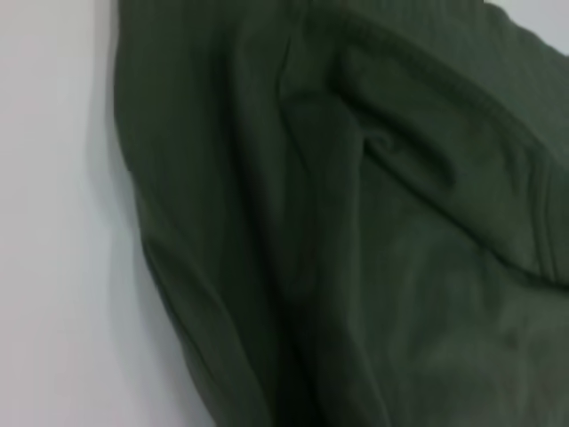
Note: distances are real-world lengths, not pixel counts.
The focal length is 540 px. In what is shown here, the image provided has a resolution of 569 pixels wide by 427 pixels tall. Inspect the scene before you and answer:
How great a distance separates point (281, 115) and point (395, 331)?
0.386 feet

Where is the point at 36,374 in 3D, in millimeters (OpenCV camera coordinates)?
(-71, 46, 161)

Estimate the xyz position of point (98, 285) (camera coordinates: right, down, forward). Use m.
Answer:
(-0.060, 0.023, 0.183)

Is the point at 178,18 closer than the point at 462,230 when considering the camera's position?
Yes

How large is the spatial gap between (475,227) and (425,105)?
0.083 metres

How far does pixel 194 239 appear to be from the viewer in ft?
0.693

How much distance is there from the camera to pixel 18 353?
0.526 feet

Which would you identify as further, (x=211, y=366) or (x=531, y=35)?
(x=531, y=35)

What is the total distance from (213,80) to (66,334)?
13.2cm

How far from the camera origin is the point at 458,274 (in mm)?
301

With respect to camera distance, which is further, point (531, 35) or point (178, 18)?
point (531, 35)

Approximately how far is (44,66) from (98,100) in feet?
0.071

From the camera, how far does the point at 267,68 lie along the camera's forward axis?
27.5cm

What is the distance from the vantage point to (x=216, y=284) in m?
0.209

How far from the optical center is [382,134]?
0.313 metres

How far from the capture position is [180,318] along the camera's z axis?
195mm

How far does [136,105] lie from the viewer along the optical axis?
219 mm

